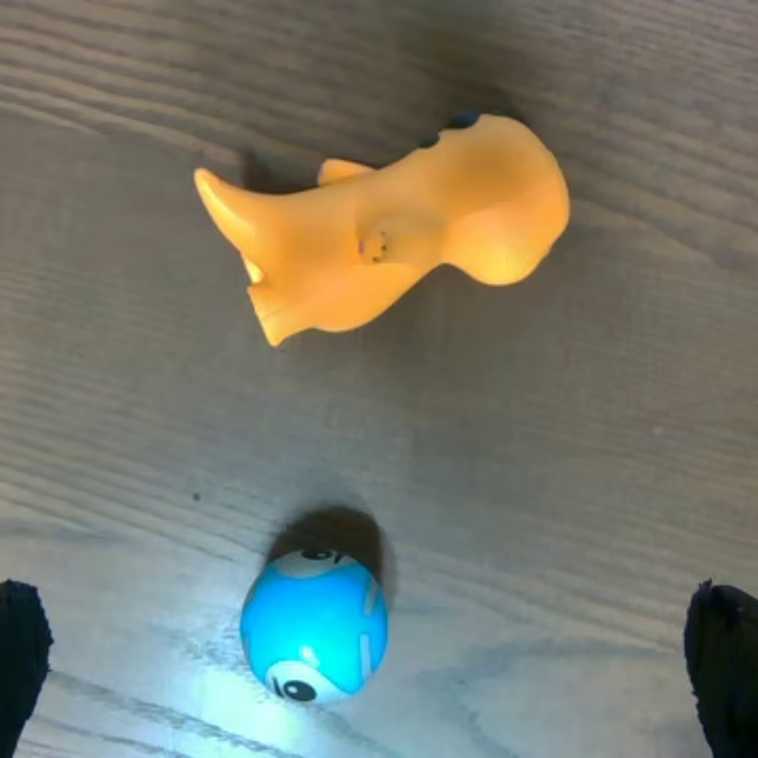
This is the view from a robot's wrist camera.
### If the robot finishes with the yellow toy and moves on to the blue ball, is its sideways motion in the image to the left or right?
left

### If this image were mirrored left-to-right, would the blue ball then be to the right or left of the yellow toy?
right

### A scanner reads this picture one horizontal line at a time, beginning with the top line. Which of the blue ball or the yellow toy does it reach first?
the yellow toy

